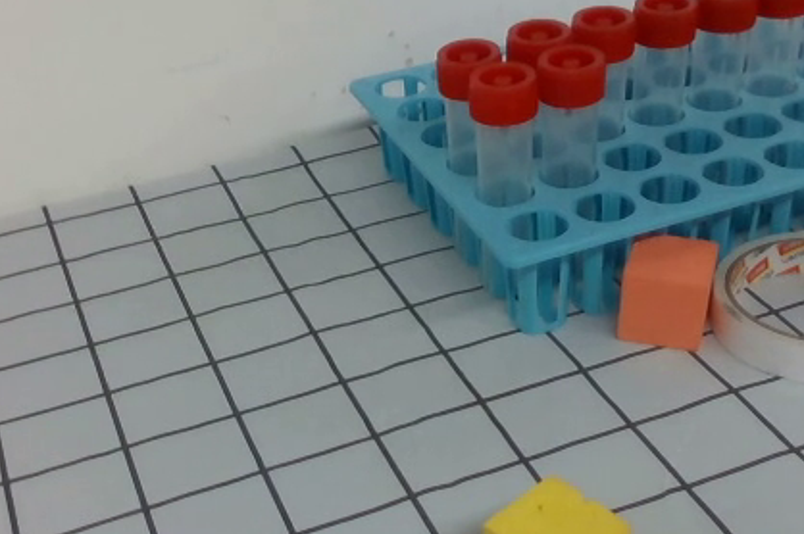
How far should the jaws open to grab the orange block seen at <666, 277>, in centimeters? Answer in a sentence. The orange block seen at <666, 277> has a width of 3.7 centimeters.
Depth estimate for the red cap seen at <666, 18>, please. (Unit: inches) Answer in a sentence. In camera coordinates, the red cap seen at <666, 18> has a depth of 21.3 inches.
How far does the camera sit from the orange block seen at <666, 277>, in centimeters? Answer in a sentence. Along the camera's viewing axis, the orange block seen at <666, 277> is 49.6 centimeters out.
